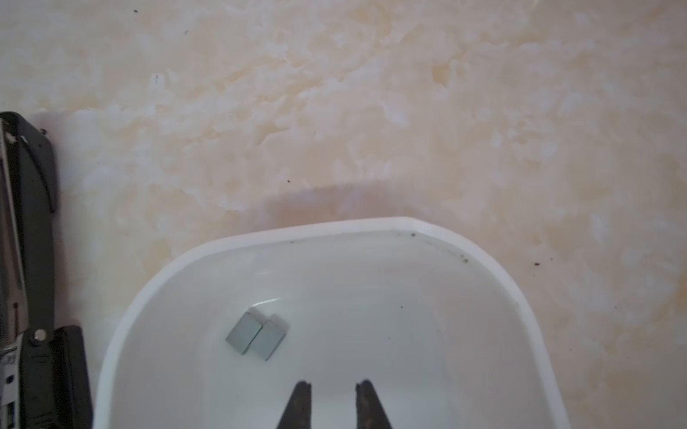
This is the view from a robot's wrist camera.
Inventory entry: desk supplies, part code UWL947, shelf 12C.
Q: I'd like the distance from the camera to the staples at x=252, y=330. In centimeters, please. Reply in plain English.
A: It's 16.2 cm away.
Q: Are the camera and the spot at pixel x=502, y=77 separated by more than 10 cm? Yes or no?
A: Yes
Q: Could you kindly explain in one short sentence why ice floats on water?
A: Ice floats because it is less dense than liquid water.
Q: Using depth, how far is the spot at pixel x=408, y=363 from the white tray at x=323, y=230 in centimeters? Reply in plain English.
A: roughly 9.4 cm
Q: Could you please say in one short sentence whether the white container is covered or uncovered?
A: The white container is uncovered.
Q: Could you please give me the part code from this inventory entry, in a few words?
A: Part code UWL947
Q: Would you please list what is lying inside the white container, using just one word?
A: Blocks
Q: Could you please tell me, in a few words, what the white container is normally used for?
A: Holding small items
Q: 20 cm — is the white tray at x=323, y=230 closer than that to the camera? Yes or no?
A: Yes
